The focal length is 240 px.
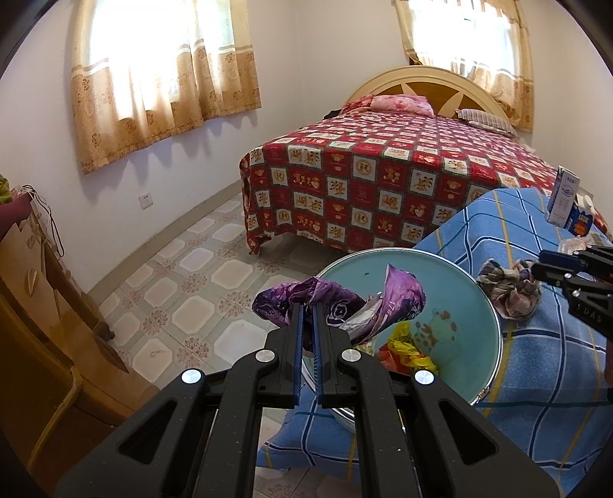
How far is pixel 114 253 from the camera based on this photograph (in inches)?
43.38

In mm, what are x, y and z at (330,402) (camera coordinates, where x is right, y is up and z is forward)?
(7, -46, 62)

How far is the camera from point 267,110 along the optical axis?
200.9cm

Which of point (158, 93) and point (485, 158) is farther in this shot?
point (158, 93)

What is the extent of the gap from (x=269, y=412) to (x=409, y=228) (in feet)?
2.60

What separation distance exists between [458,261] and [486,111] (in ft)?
8.21

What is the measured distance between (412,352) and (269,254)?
1.04m

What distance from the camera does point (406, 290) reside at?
17.4 cm

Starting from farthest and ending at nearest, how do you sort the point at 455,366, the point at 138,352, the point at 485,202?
1. the point at 138,352
2. the point at 485,202
3. the point at 455,366

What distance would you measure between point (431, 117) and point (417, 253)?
2.06m

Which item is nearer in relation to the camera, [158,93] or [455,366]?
[455,366]

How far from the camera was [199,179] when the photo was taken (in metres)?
1.60

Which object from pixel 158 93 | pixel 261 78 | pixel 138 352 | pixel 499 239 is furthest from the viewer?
pixel 261 78

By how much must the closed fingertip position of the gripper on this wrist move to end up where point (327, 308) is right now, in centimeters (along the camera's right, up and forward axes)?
(1.2, 0.2, 0.6)

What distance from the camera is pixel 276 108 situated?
2.12 metres

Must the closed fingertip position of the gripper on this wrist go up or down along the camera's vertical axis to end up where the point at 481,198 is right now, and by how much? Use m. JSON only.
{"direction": "up", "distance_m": 0.145}

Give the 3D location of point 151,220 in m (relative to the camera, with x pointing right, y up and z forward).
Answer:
(-1.029, 0.207, 1.317)

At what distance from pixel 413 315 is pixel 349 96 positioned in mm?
2815

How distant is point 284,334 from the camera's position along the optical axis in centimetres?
8.9

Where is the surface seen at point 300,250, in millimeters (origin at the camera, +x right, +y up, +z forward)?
(-32, 9, 1269)

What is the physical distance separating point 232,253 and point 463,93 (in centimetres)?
262.5

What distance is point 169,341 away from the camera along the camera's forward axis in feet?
2.80

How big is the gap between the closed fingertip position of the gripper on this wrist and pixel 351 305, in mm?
34

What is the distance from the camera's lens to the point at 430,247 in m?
0.44

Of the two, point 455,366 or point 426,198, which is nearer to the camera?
point 455,366

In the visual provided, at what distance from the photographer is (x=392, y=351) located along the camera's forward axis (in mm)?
321

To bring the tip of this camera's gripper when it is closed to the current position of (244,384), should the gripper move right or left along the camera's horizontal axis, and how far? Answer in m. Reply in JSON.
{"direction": "left", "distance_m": 0.018}
